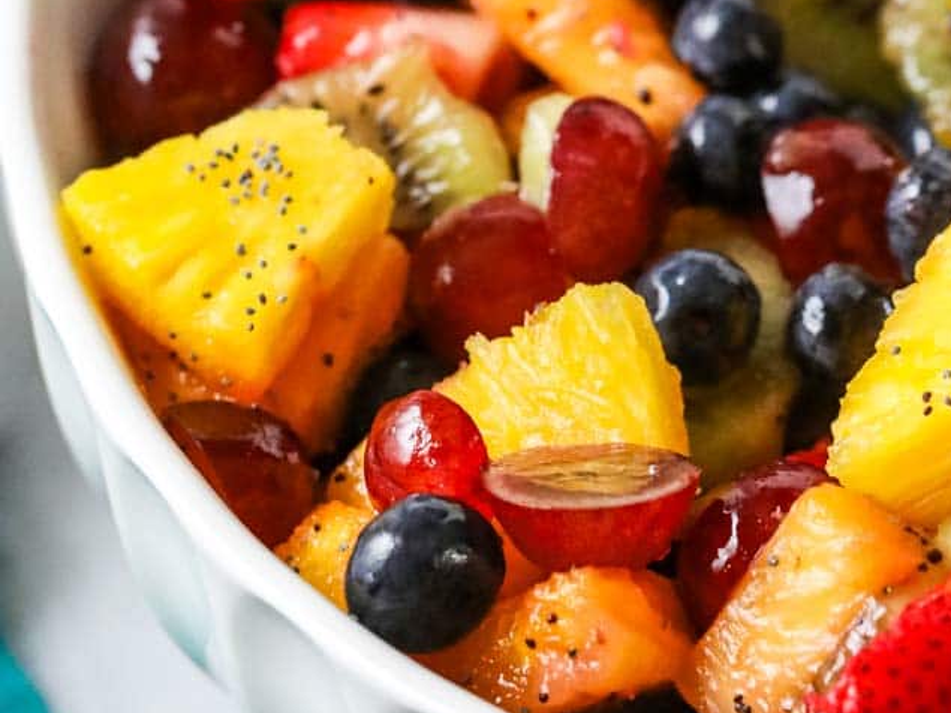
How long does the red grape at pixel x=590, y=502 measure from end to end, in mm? 21 mm
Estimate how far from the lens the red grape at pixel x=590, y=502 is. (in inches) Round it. 16 in
